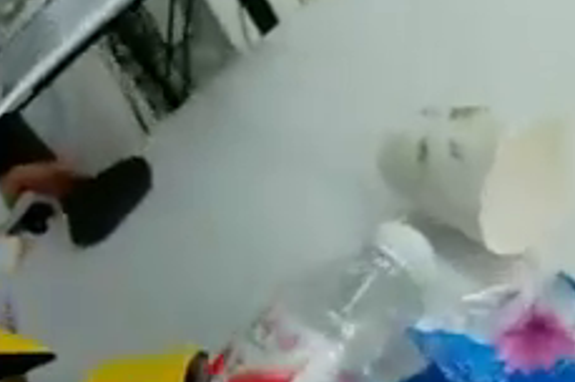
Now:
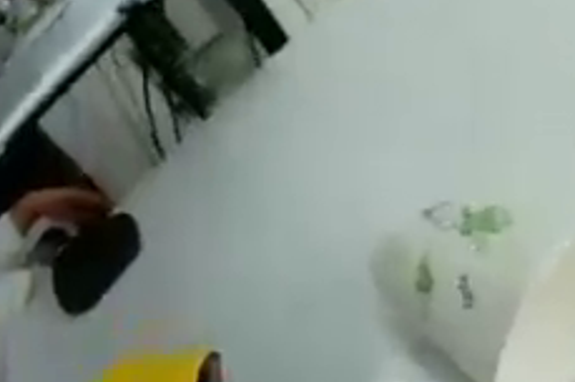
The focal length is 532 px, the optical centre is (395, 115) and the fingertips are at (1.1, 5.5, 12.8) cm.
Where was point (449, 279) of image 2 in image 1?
[441, 148]
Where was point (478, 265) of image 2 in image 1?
[463, 136]
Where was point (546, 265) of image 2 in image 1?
[514, 129]
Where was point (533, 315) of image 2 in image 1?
[507, 165]
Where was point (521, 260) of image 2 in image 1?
[495, 126]
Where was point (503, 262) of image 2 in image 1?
[482, 133]
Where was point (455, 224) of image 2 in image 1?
[445, 115]
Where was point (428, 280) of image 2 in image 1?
[424, 152]
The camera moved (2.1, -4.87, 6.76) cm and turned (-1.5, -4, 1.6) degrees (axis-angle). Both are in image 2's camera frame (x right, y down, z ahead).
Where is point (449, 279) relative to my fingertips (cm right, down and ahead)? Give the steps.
Same point in image 1: (441, 148)
Lens distortion: small
Without the rotation = (441, 148) rotated by (1.5, 4, -1.6) degrees = (479, 132)
Shift in y = 132 - 279 = -147 px
Pixels from centre = 132 - 115 = 17 px
Depth = (focal length * move down - pixels from centre * move ahead) / shift = (532 * (-4.87) - 17 * 6.76) / (-147) = (-2590.84 - 114.92) / (-147) = -2705.76 / (-147) = 18.4 cm
Right of the camera ~ 1.9 cm
Down from the camera ~ 5.9 cm
Offset = (right, down, depth) - fingertips = (1.9, 5.9, 18.4) - (1.1, 5.5, 12.8) = (0.8, 0.4, 5.6) cm
Between the fingers? no
